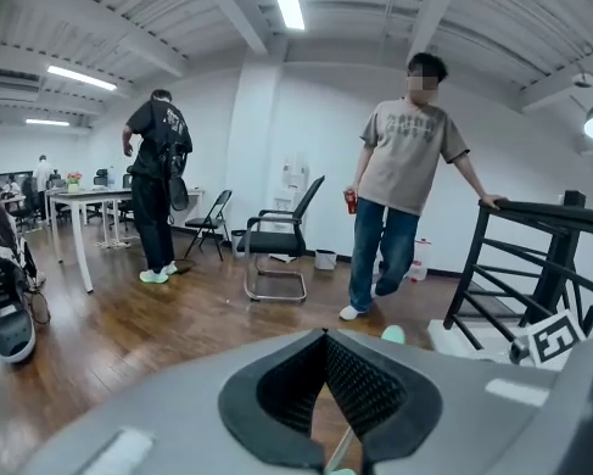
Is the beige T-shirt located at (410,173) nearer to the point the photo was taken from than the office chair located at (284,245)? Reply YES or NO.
YES
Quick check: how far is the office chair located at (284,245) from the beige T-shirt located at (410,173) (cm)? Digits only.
92.6
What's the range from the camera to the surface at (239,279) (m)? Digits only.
1.630
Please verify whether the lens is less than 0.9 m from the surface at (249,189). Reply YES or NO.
NO
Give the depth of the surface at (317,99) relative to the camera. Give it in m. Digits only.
1.928
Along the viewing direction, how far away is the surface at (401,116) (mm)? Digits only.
826
